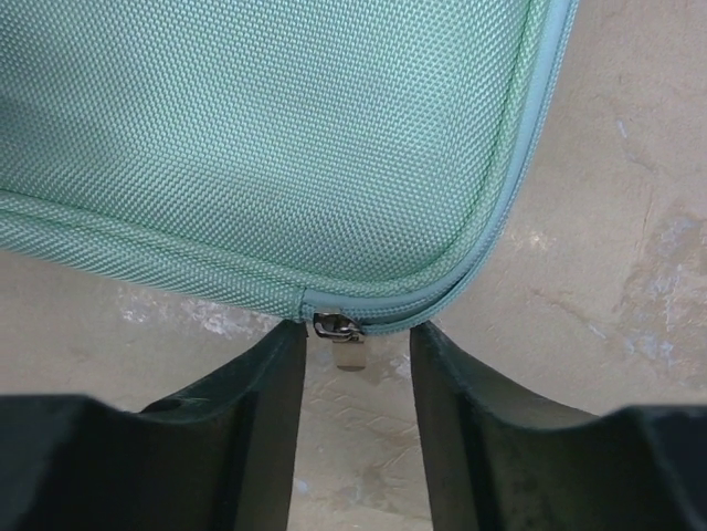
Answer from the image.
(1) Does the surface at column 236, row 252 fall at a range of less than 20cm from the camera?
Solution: yes
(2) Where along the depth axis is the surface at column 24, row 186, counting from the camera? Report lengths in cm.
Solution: The camera is 12cm from the surface at column 24, row 186.
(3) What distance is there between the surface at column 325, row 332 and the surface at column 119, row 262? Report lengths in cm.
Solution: roughly 6cm
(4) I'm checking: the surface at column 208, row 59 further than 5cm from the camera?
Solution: yes
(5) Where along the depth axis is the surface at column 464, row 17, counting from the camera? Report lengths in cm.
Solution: Roughly 11cm.
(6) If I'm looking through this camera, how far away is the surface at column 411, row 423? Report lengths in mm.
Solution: Maybe 217mm.
